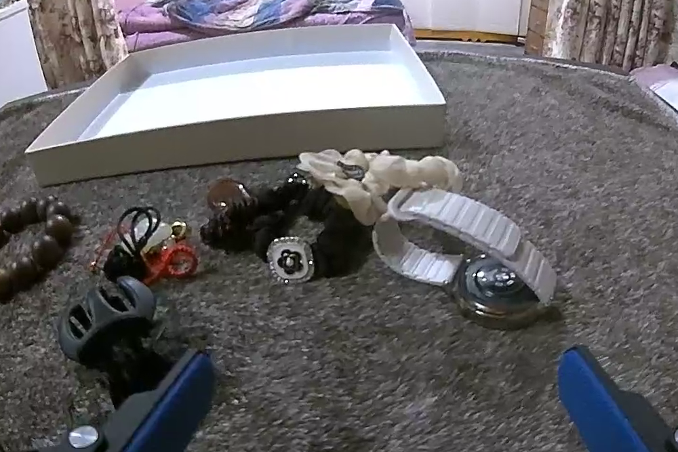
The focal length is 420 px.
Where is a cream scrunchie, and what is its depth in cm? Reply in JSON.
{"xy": [388, 171], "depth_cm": 17.9}
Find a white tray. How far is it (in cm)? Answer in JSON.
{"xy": [306, 89], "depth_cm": 37.1}
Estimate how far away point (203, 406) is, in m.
0.10
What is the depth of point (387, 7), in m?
1.96
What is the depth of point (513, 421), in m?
0.14
